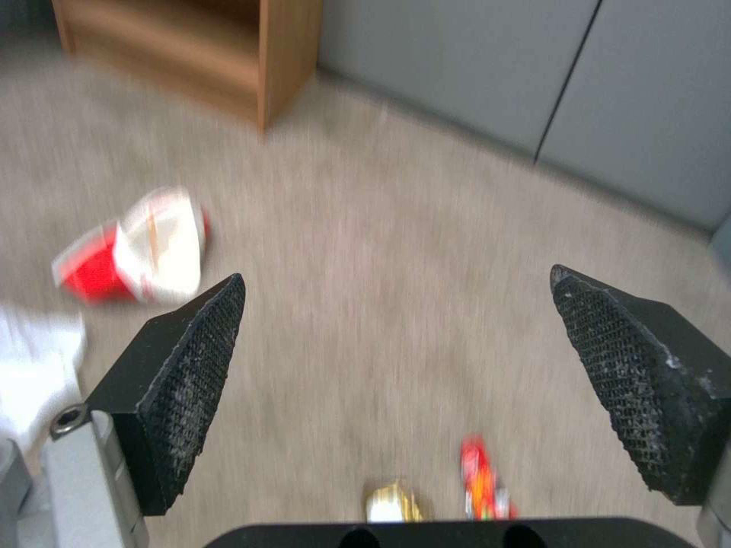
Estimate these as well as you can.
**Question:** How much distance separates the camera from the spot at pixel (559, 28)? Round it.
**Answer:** 71 centimeters

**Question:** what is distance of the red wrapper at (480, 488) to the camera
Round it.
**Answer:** 32 centimeters

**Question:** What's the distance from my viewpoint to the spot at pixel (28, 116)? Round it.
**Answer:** 50 centimeters

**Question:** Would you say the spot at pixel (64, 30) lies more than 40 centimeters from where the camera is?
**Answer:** yes

